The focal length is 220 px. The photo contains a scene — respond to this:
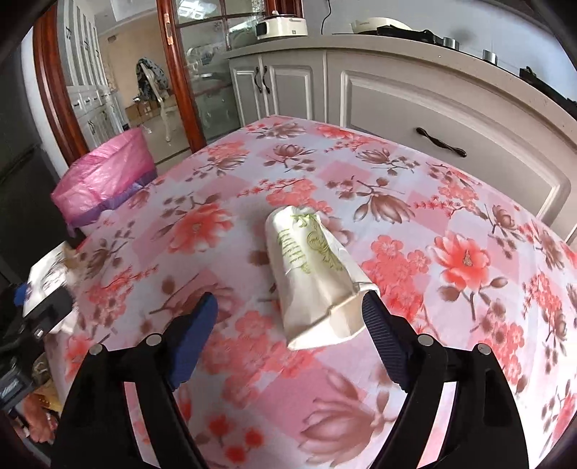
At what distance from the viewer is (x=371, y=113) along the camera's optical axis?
18.83 inches

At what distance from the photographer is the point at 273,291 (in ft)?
0.56

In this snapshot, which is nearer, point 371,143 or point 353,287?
point 353,287

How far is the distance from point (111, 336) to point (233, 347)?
132mm

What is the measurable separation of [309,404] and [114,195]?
385 millimetres

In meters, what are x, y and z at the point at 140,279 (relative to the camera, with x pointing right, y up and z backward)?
(-0.154, -0.042, -0.188)

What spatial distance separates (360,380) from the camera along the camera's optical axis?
0.395ft

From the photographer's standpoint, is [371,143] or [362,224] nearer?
[362,224]

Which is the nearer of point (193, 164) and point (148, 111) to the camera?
point (193, 164)

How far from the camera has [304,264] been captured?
0.14m

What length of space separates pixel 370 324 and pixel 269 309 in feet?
0.27

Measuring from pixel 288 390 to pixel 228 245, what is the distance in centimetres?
13.9

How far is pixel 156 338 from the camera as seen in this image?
69mm

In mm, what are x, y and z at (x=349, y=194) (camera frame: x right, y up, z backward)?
(67, 49, -242)

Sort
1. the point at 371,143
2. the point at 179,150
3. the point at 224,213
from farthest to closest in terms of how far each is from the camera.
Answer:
the point at 179,150
the point at 371,143
the point at 224,213

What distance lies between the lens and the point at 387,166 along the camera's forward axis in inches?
11.08

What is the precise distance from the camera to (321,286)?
0.13 meters

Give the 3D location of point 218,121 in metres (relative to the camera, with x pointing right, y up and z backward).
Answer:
(-0.479, 0.778, -1.276)

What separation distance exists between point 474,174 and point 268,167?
414 millimetres

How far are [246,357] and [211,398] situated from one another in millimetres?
42

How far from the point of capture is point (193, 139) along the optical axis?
120.4 cm

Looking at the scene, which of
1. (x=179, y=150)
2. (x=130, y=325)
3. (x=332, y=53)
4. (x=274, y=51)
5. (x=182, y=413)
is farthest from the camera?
(x=179, y=150)

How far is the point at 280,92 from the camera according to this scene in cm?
73.4
